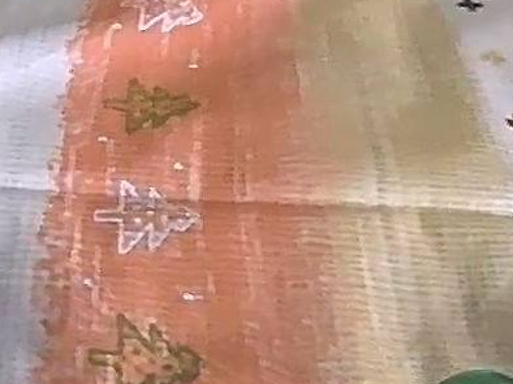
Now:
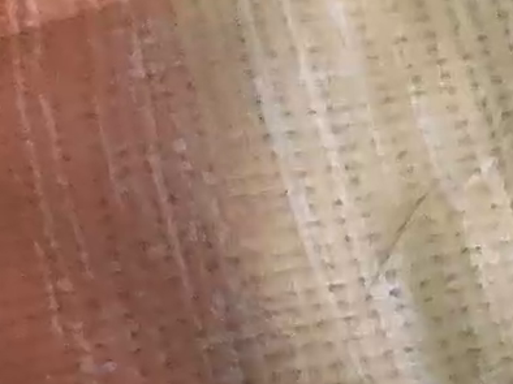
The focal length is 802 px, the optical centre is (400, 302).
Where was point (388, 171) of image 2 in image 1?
[416, 315]
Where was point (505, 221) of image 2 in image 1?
[468, 350]
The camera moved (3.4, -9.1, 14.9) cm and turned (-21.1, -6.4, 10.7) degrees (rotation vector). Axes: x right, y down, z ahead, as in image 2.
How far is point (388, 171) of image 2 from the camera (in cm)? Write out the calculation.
Same point in image 1: (416, 315)
Lens distortion: small
Without the rotation = (416, 315) rotated by (21.1, 6.4, -10.7) degrees = (484, -5)
Parallax in y = -5 − 171 = -176 px
Pixels from centre = -5 − 302 = -307 px
Depth = (focal length × move down − pixels from centre × move ahead) / parallax = (802 × (-9.1) − (-307) × 14.9) / (-176) = (-7298.2 − (-4574.3)) / (-176) = -2723.9 / (-176) = 15.5 cm
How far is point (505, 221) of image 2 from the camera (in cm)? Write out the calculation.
Same point in image 1: (468, 350)
Lens distortion: small
Without the rotation = (468, 350) rotated by (21.1, 6.4, -10.7) degrees = (545, 22)
Parallax in y = 22 − 221 = -199 px
Pixels from centre = 22 − 302 = -280 px
Depth = (focal length × move down − pixels from centre × move ahead) / parallax = (802 × (-9.1) − (-280) × 14.9) / (-199) = (-7298.2 − (-4172)) / (-199) = -3126.2 / (-199) = 15.7 cm
